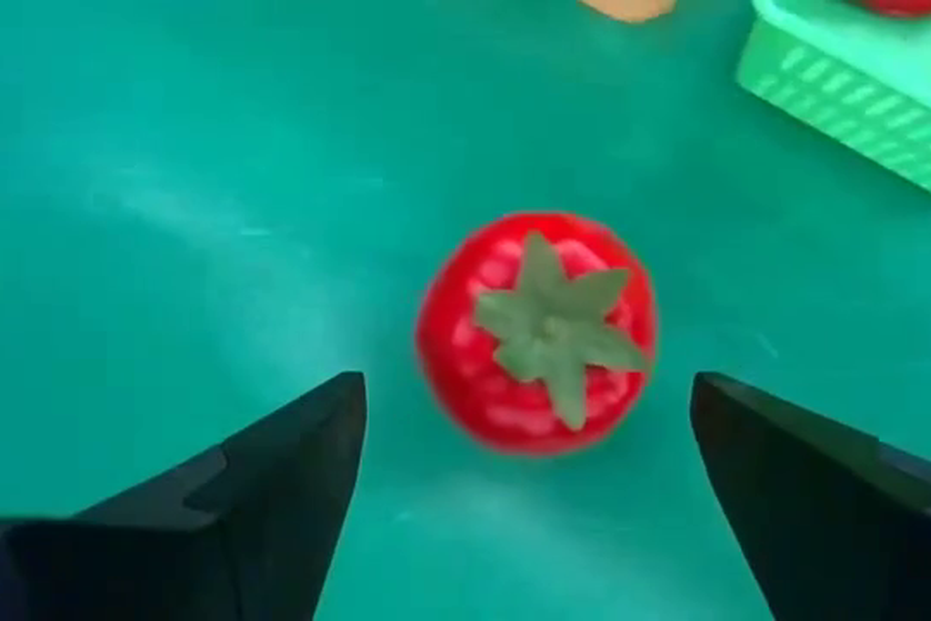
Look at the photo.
- the red toy tomato at (537,325) ahead of fingertips along the approach axis: 3.2 cm
- L/R of the bright green plastic bin at (919,88) w.r.t. gripper: Right
- Fingers up or down in cam image for the bright green plastic bin at (919,88): Up
- the bright green plastic bin at (919,88) depth (from camera): 14.2 cm
